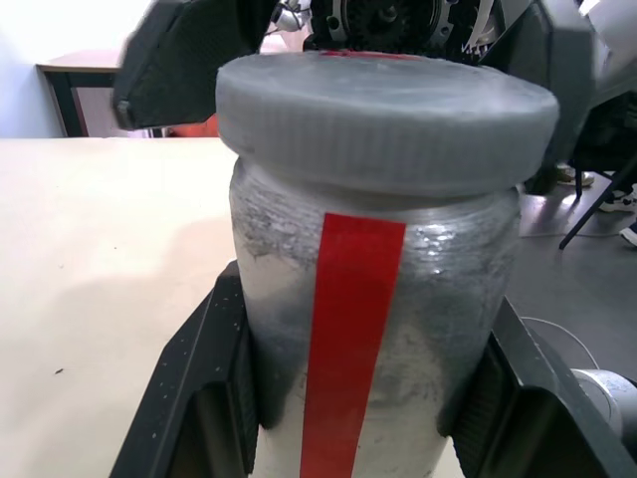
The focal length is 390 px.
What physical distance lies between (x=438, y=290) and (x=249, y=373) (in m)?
0.035

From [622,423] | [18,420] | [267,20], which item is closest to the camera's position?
[267,20]

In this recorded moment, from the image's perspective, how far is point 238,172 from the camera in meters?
0.061

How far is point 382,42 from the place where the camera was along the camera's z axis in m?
0.125

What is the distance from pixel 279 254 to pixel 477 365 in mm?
38

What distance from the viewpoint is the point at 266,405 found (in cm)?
7.0

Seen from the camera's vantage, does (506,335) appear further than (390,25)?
No

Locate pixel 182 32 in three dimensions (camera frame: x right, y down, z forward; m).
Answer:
(-0.024, -0.037, 0.068)

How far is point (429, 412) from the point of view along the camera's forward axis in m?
0.065

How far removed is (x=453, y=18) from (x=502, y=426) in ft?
0.374

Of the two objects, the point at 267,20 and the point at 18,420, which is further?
the point at 18,420

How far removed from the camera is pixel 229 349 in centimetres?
6.1

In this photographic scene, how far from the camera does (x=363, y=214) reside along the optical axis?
2.07 inches

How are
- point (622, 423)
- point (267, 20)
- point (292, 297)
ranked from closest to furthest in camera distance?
point (292, 297), point (267, 20), point (622, 423)

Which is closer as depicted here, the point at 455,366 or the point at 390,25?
the point at 455,366

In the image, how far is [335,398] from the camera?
0.062m

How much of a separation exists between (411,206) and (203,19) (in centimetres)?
5.2

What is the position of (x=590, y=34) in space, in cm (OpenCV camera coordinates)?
(4.7, -3.6, 6.7)

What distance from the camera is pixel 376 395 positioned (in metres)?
0.061

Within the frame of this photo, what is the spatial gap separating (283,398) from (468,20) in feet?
0.388

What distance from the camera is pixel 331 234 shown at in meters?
0.054

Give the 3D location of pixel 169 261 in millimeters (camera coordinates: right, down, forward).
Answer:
(-123, 18, 324)

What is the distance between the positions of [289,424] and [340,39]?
114 mm
